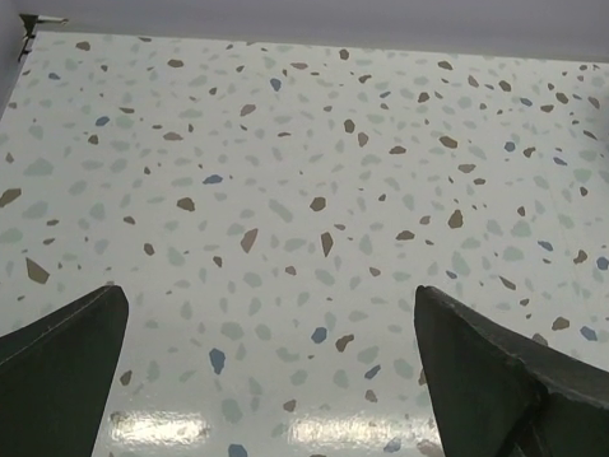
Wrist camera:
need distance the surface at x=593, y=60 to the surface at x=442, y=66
I'd say 8.5 in.

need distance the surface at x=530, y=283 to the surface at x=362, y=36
I'd say 14.6 in.

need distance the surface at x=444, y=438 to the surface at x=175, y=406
I'd say 12.4 in.

